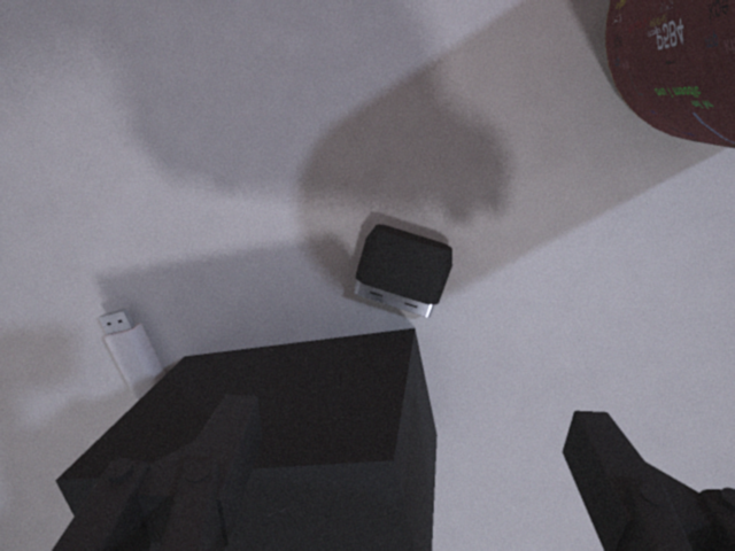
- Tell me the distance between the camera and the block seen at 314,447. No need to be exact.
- ~0.14 m.
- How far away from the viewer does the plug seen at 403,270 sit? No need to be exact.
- ~0.18 m.
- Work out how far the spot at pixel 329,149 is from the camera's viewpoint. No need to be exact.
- ~0.18 m.
